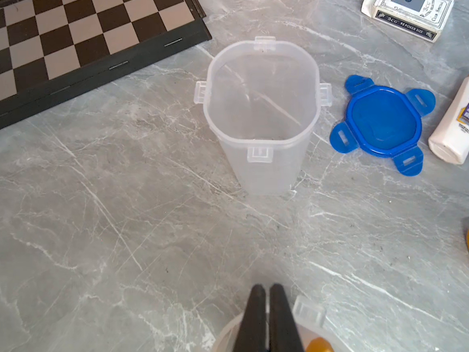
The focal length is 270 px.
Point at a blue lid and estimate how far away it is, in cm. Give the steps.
Location: (380, 127)
Endpoints: (345, 117), (421, 133)
Size in pixels = √((421 - 345)² + (133 - 117)²) = 78 px
True size ≈ 8.6 cm
Distance = focal length × true size / size in pixels = 270 × 8.6 / 78 = 29.8 cm
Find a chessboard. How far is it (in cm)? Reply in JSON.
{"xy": [29, 48], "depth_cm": 32.6}
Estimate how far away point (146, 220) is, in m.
0.282
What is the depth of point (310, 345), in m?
0.135
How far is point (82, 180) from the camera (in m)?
0.300
